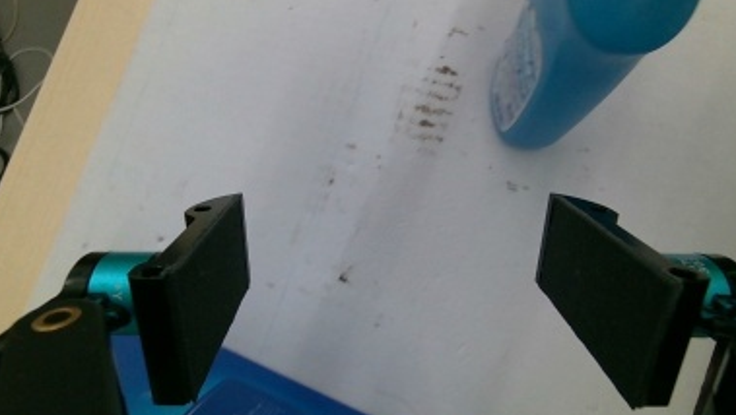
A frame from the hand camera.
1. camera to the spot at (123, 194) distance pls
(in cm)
Roughly 35.2 cm from the viewpoint.
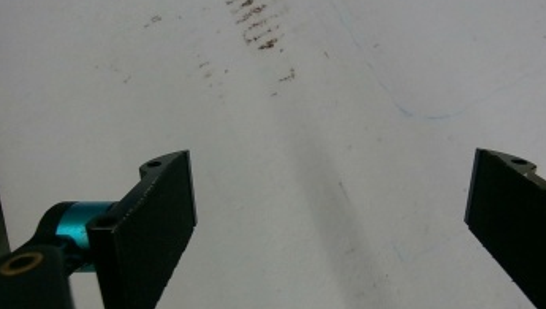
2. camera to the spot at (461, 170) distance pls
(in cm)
Roughly 22.8 cm from the viewpoint.
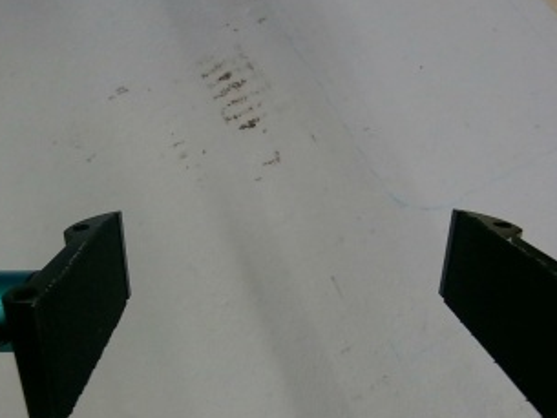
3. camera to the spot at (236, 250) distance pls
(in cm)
Roughly 26.5 cm from the viewpoint.
